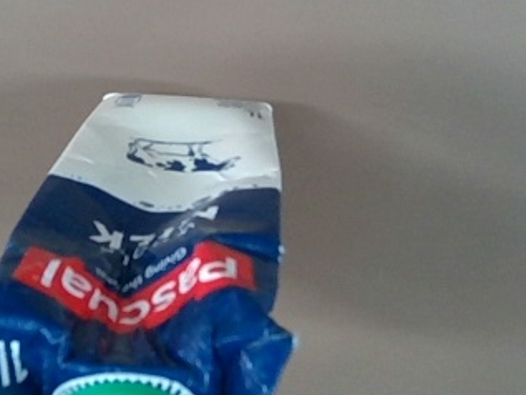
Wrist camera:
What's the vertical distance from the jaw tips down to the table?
0.187 m
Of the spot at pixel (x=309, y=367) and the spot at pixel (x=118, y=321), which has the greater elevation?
The spot at pixel (x=118, y=321)
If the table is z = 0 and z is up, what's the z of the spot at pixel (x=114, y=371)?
0.237 m
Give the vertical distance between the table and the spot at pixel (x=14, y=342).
0.234 m
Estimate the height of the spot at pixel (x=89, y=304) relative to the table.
0.223 m
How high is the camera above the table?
0.320 m
